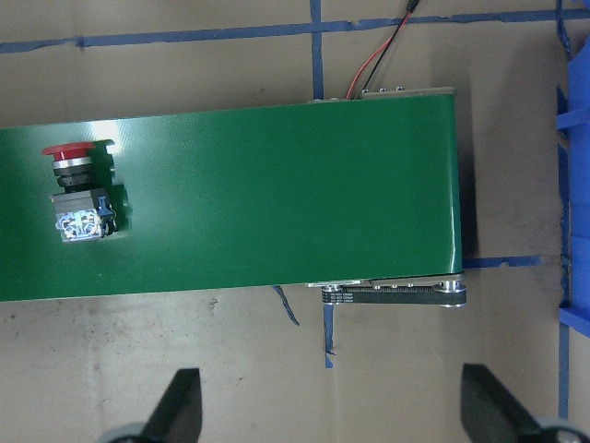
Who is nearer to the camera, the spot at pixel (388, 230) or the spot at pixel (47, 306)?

the spot at pixel (388, 230)

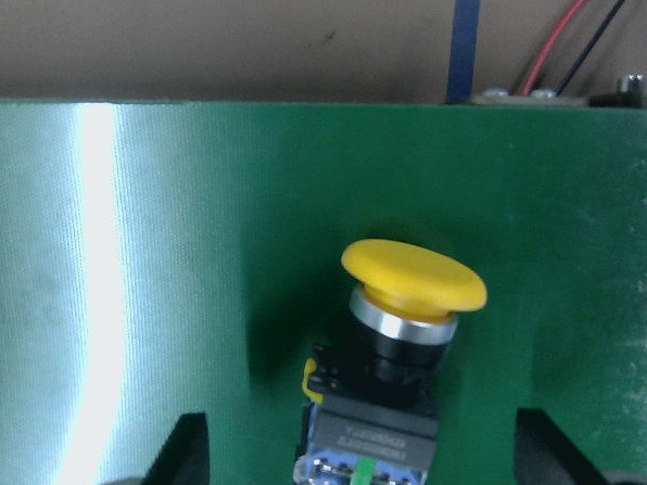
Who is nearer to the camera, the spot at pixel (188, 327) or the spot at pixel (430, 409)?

the spot at pixel (430, 409)

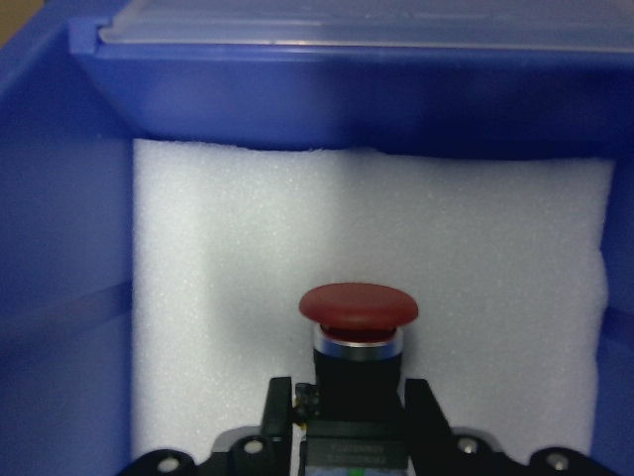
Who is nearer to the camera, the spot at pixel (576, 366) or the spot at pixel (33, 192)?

the spot at pixel (33, 192)

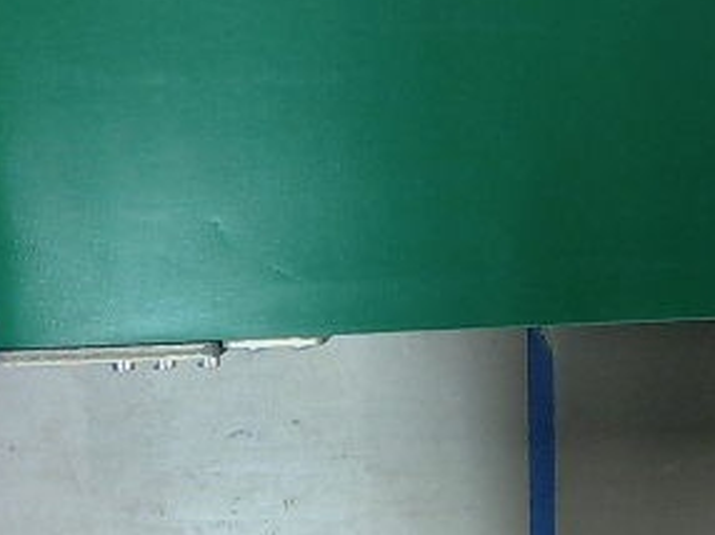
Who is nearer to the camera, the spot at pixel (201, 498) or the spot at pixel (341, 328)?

the spot at pixel (341, 328)

